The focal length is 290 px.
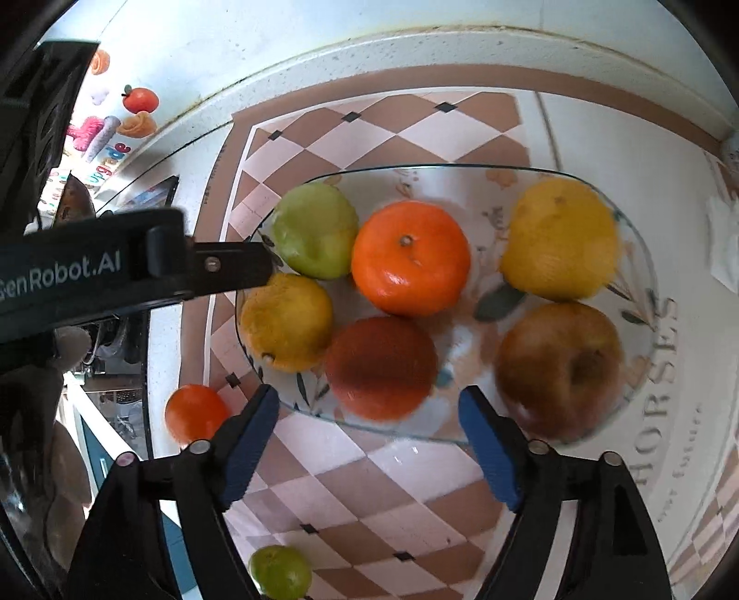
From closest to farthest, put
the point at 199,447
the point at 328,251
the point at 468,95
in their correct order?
the point at 199,447
the point at 328,251
the point at 468,95

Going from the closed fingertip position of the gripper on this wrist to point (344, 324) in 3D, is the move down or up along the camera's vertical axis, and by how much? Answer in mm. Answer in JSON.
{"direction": "up", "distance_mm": 30}

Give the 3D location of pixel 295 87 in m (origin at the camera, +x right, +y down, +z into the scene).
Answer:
(-0.077, -0.243, 0.227)

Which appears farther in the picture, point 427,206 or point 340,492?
point 340,492

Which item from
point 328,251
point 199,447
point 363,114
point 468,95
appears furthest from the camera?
point 363,114

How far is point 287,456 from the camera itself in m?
0.202

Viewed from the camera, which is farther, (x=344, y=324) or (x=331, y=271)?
(x=344, y=324)

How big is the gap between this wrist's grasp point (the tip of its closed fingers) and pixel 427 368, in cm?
2.9

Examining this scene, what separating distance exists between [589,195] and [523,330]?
0.238ft

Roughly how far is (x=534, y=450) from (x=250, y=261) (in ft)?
0.393

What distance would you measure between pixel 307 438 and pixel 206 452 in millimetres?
141

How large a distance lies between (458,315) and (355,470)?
13.0 centimetres

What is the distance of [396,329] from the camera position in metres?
0.133

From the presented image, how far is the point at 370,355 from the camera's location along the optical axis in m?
0.126

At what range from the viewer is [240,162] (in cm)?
25.1

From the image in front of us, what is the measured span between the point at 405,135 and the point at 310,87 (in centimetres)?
13.7

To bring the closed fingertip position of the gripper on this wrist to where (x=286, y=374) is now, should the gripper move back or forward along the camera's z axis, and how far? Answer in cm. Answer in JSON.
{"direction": "forward", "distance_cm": 5.6}

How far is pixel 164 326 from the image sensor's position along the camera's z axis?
10.67 inches

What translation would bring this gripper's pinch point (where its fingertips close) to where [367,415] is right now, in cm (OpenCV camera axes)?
(-0.1, 1.2, 0.1)

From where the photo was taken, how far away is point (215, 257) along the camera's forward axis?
84 mm

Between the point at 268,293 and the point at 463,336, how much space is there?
4.45 inches

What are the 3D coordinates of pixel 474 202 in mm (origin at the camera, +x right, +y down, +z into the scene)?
(66, -69, 158)

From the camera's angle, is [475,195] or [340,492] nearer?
[475,195]

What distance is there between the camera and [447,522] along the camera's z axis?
0.517 feet

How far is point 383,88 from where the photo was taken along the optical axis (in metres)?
0.204

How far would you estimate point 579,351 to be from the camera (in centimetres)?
9.0

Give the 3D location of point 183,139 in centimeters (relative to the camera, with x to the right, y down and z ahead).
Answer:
(-26.7, -25.4, 29.1)
